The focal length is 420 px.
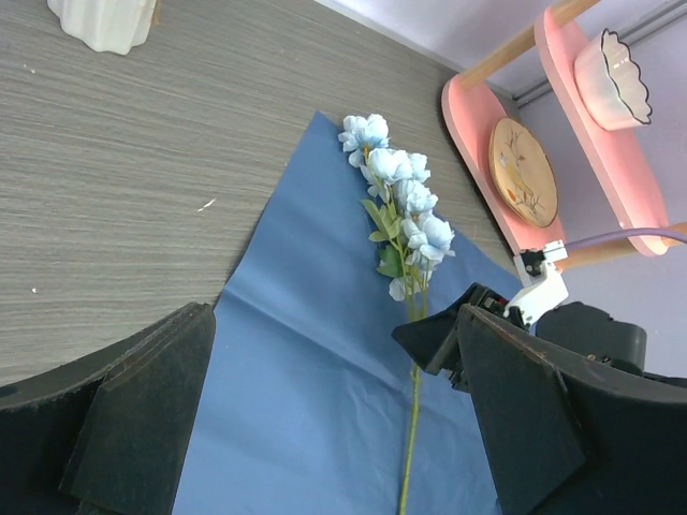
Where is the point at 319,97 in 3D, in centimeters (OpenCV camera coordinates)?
(-3.2, -20.9, 54.0)

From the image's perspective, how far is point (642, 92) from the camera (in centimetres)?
57.1

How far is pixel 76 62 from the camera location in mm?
370

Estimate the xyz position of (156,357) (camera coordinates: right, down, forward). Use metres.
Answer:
(-0.045, 0.024, 0.101)

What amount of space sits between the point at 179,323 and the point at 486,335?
0.09 metres

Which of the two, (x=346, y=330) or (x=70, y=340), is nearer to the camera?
(x=70, y=340)

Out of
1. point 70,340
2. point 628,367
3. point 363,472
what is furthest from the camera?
point 363,472

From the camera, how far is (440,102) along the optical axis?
70.9cm

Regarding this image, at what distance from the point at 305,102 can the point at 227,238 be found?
21.6 cm

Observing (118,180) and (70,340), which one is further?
(118,180)

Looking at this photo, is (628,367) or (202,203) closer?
(628,367)

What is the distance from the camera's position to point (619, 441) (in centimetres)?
6.4

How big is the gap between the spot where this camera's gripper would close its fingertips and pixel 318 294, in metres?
0.32

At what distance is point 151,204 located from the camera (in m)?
0.38

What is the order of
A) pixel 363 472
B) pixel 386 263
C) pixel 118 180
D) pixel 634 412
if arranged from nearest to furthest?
pixel 634 412, pixel 118 180, pixel 363 472, pixel 386 263

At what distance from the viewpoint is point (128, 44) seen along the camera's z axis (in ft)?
1.27

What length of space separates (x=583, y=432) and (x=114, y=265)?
0.36 meters

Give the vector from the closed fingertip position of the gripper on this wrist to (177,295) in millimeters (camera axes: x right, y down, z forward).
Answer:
(-145, 14, 225)

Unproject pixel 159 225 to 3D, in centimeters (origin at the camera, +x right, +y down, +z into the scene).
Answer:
(-16.7, -3.1, 38.0)

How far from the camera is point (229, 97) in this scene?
1.501 feet

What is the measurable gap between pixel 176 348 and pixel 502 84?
937mm

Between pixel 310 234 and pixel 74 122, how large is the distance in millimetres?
244

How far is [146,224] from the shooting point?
0.37m

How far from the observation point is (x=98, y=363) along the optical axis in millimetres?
89

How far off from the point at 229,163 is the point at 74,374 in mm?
383

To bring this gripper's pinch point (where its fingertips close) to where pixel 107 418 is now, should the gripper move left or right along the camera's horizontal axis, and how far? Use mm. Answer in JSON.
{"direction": "left", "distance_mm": 42}

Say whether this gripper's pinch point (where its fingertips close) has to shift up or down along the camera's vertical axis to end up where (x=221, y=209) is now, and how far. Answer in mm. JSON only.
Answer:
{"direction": "up", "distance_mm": 68}
